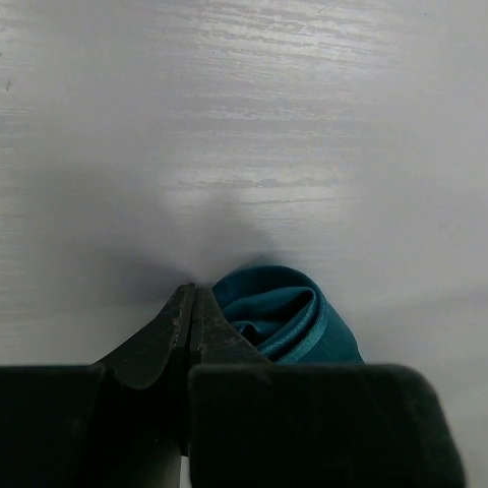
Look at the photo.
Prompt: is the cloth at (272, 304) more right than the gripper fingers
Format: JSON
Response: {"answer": true}

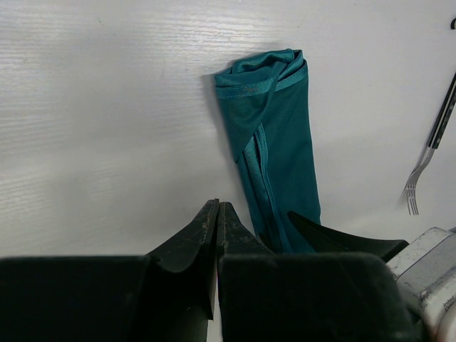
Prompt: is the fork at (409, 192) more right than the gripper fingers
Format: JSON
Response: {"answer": true}

